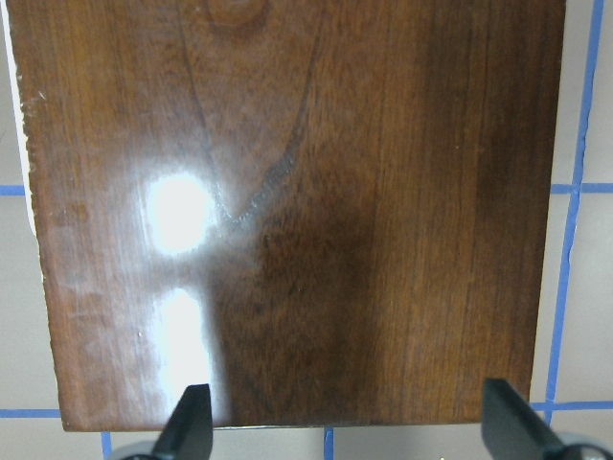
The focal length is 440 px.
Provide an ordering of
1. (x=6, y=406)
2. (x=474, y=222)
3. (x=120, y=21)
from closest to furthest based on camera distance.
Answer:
(x=120, y=21)
(x=474, y=222)
(x=6, y=406)

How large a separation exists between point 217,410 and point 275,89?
0.159 metres

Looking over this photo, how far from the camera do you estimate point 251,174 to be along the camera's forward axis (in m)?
0.200

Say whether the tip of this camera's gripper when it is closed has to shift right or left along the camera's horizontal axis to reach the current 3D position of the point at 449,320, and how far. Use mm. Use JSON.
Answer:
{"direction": "right", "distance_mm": 56}

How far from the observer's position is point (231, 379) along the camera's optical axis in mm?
221

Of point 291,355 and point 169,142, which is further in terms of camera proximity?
point 291,355

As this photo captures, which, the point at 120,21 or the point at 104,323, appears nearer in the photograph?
the point at 120,21

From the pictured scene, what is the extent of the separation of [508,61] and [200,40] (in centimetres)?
13.3

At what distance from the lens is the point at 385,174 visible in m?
0.202

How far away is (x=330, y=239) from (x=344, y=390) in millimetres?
79

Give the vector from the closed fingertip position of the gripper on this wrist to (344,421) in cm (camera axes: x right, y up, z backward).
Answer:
(0.6, -4.0, -6.8)

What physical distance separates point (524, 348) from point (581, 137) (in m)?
0.301

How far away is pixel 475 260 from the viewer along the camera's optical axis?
21.1 centimetres

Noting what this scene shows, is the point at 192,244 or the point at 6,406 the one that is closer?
the point at 192,244

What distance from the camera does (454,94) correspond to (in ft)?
0.640

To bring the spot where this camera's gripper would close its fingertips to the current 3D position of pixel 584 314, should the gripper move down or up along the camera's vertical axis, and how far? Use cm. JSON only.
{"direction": "down", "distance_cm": 3.0}

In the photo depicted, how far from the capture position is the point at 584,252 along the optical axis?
0.452 meters

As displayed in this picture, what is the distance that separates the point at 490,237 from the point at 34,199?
8.29 inches

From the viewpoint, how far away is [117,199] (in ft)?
0.660

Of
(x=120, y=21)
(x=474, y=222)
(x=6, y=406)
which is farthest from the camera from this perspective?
(x=6, y=406)

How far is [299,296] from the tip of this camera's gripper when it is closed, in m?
0.061

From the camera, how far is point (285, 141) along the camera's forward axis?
198mm

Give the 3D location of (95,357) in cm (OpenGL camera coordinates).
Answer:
(-10.4, -6.2, -21.7)

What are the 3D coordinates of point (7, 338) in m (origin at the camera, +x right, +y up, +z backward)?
(-0.310, -0.110, -0.455)

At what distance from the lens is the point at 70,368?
0.217 meters

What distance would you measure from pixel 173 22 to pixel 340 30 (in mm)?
70

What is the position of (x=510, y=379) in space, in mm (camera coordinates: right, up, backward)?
(102, -75, -225)
